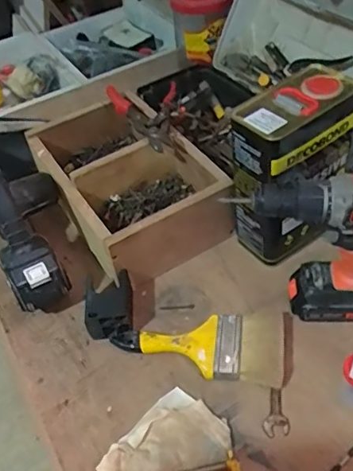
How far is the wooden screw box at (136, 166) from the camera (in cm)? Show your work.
Opposite edges: (90, 106), (189, 259)
Actual span across the view ~ 30.6 cm
Span in the image = sqrt((189 - 90)**2 + (259 - 106)**2) = 182 px
Focal length ~ 520 px
Depth = focal length * actual span / span in the image = 520 * 30.6 / 182 = 87.4 cm
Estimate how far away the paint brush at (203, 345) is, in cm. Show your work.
Opposite edges: (111, 342), (285, 342)
Actual span across the view ~ 23.5 cm
Span in the image = 285 - 111 = 174 px
Depth = focal length * actual span / span in the image = 520 * 23.5 / 174 = 70.2 cm
